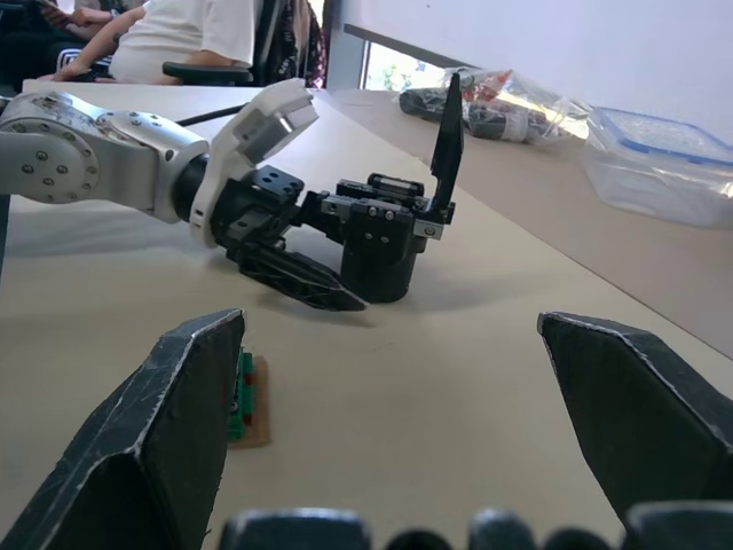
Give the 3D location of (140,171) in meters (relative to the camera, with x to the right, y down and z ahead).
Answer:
(-0.139, -0.063, 0.272)

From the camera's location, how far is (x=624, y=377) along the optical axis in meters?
0.074

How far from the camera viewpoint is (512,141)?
2.240ft

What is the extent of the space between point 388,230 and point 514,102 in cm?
52.6

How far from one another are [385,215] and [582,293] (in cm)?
17.6

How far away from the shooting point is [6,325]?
8.69 inches

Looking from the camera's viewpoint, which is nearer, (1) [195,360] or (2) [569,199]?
(1) [195,360]

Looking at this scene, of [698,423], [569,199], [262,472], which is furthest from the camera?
[569,199]

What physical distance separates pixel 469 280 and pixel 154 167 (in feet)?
0.727

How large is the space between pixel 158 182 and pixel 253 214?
0.065 metres

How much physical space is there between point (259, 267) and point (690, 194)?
47.5 centimetres

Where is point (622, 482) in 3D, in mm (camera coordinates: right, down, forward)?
(43, 35, 75)

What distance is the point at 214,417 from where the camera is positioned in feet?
0.263

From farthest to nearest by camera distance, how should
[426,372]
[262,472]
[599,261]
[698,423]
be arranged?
[599,261] > [426,372] > [262,472] > [698,423]

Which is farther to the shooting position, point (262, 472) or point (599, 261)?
point (599, 261)

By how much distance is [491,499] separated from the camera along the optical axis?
178 mm

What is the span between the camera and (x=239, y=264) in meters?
0.274

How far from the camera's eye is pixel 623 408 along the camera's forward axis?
0.074m

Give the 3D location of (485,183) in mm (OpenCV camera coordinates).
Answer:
(132, -102, 510)

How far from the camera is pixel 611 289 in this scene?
34.6 cm

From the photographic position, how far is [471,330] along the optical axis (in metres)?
0.274

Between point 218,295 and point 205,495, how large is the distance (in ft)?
0.663
